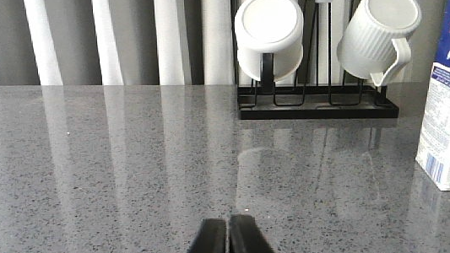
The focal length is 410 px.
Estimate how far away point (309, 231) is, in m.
0.330
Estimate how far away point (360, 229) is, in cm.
33.2
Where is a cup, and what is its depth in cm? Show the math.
Position in the image: (373, 50)
Endpoints: (351, 19), (409, 48)
Size in the image = √((409 - 351)² + (48 - 19)²) = 65 px
True size ≈ 8.2 cm
Depth = focal length × true size / size in the image = 410 × 8.2 / 65 = 51.7 cm
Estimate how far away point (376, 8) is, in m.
0.506
